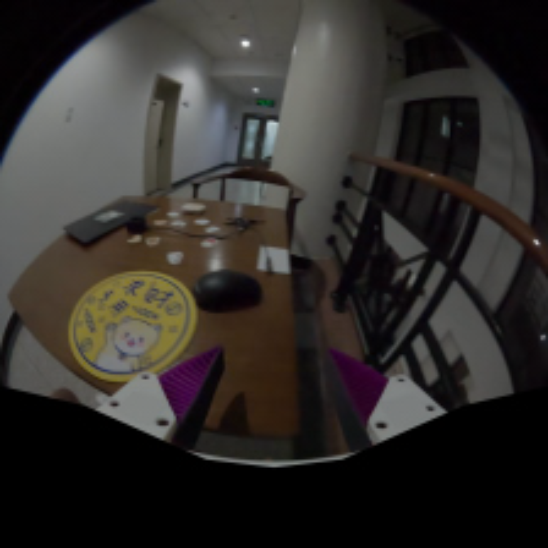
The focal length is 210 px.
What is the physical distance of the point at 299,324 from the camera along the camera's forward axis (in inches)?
46.59

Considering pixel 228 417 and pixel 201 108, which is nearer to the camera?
pixel 228 417

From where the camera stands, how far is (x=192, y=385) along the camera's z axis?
10.0 centimetres

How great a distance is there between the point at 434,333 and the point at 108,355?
70.7cm

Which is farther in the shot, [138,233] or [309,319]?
[309,319]

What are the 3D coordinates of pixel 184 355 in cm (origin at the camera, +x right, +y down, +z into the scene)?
(-10.8, 10.0, 22.9)

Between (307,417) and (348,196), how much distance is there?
1477 mm

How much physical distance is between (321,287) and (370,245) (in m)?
0.544

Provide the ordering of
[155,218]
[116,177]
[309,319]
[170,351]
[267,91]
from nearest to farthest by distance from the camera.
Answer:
[170,351]
[155,218]
[309,319]
[116,177]
[267,91]

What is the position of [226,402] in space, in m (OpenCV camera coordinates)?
(-0.051, 0.136, 0.192)

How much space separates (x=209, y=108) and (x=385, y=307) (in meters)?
5.251

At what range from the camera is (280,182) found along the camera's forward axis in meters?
1.324

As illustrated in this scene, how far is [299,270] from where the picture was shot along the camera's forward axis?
64.43 inches

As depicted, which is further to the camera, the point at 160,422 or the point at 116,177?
the point at 116,177

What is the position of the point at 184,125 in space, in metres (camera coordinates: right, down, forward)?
(-1.698, -2.789, 3.056)

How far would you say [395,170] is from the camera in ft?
2.287

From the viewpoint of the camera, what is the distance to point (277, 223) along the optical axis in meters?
0.639

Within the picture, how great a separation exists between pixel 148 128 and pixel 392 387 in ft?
12.699

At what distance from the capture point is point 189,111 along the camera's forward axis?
116.35 inches

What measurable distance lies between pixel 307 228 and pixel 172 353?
1.515m

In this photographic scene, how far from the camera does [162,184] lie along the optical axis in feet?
10.946

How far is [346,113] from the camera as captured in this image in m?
1.107

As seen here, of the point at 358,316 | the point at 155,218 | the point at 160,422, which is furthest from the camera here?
the point at 358,316
